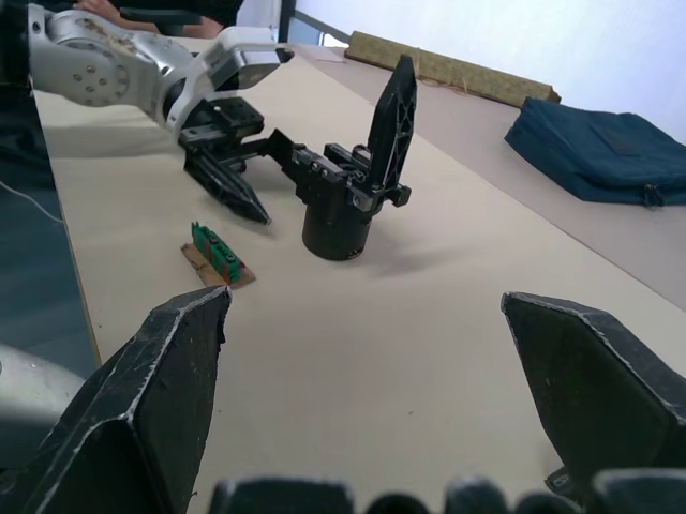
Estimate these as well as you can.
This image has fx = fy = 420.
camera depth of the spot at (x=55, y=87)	29.8 cm
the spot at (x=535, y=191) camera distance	46.3 cm
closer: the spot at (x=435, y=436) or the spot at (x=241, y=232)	the spot at (x=435, y=436)
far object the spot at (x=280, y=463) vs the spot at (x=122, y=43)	the spot at (x=122, y=43)
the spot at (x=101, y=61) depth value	29.7 cm
